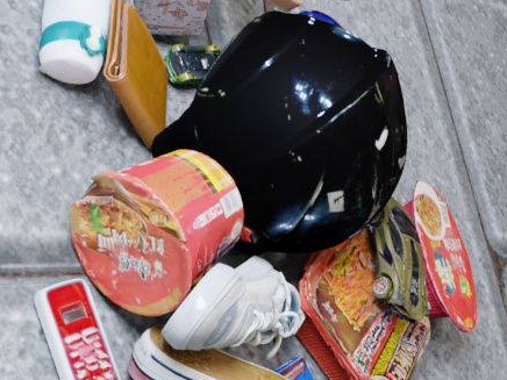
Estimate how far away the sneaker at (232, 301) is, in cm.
99.8
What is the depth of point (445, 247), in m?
1.293
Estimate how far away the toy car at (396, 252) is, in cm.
119.9
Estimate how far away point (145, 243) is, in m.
0.927
